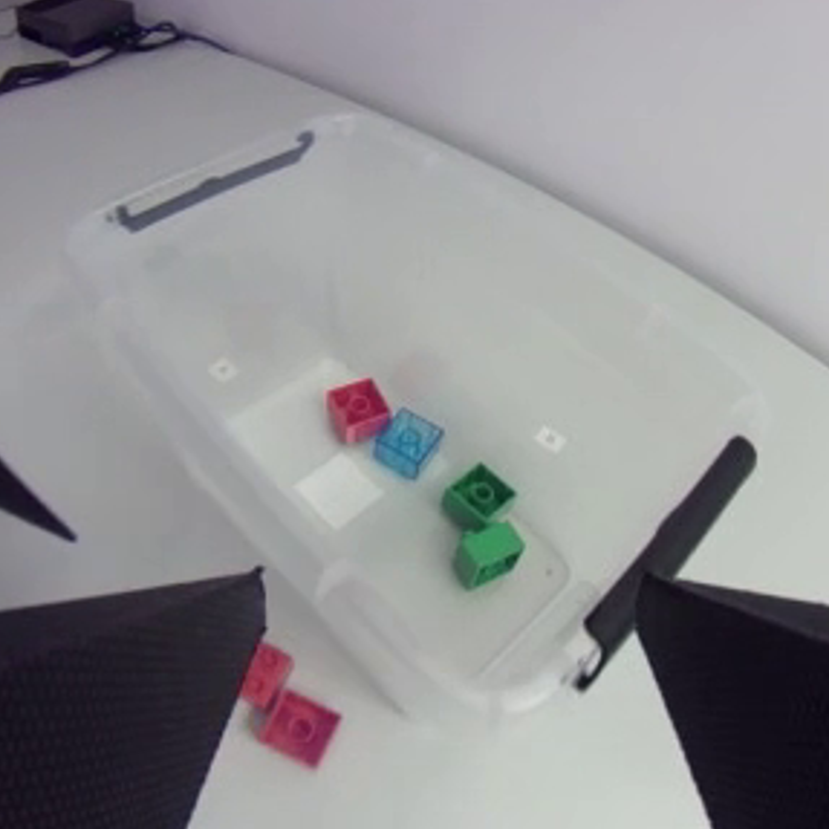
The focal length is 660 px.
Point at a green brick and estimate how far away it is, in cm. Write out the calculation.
Pixel: (489, 553)
Edges: (454, 569), (518, 537)
Size in pixels = sqrt((518 - 454)**2 + (569 - 537)**2) = 72 px
True size ~ 4.0 cm
Distance = focal length * true size / size in pixels = 660 * 4.0 / 72 = 36.7 cm
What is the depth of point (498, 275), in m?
0.328
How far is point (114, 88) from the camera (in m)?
0.681
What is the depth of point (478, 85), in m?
0.614
